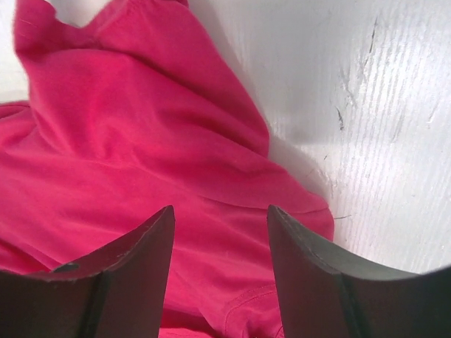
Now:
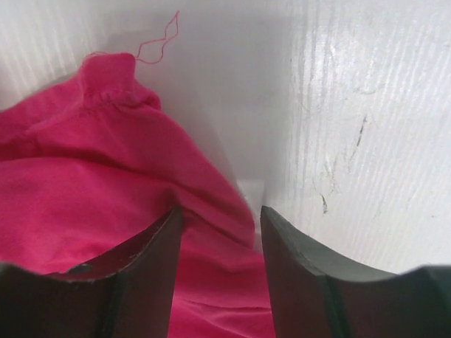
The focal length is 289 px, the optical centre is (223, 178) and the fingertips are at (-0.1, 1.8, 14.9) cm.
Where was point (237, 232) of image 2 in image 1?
[252, 139]
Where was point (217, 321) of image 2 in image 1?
[231, 223]
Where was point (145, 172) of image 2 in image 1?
[175, 77]
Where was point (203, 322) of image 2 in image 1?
[217, 223]
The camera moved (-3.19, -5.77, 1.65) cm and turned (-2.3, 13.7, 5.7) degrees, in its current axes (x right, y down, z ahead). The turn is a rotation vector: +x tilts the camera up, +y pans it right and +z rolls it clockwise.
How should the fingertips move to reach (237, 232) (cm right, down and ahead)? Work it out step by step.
Same point in image 1: (252, 139)
Lens distortion: small
Without the rotation = (252, 139) rotated by (2.3, -13.7, -5.7) degrees = (178, 128)
Parallax in y = 128 - 232 = -104 px
Pixels from centre = 128 - 178 = -50 px
Depth = (focal length * move down - pixels from centre * move ahead) / parallax = (289 * (-5.77) - (-50) * 1.65) / (-104) = (-1667.53 - (-82.5)) / (-104) = -1585.03 / (-104) = 15.2 cm
Right of the camera = (x - centre x) * depth / focal length = (237 - 223) * 15.2 / 289 = 0.7 cm
Down from the camera = (y - centre y) * depth / focal length = (232 - 178) * 15.2 / 289 = 2.8 cm
Offset = (right, down, depth) - fingertips = (0.7, 2.8, 15.2) - (-0.1, 1.8, 14.9) = (0.8, 1.0, 0.3) cm
Between the fingers? yes
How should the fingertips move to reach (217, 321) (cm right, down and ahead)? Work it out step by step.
Same point in image 1: (231, 223)
Lens distortion: small
Without the rotation = (231, 223) rotated by (2.3, -13.7, -5.7) degrees = (165, 214)
Parallax in y = 214 - 321 = -107 px
Pixels from centre = 214 - 178 = 36 px
Depth = (focal length * move down - pixels from centre * move ahead) / parallax = (289 * (-5.77) - 36 * 1.65) / (-107) = (-1667.53 - 59.4) / (-107) = -1726.93 / (-107) = 16.1 cm
Right of the camera = (x - centre x) * depth / focal length = (217 - 223) * 16.1 / 289 = -0.3 cm
Down from the camera = (y - centre y) * depth / focal length = (321 - 178) * 16.1 / 289 = 8.0 cm
Offset = (right, down, depth) - fingertips = (-0.3, 8.0, 16.1) - (-0.1, 1.8, 14.9) = (-0.2, 6.2, 1.2) cm
Between the fingers? no
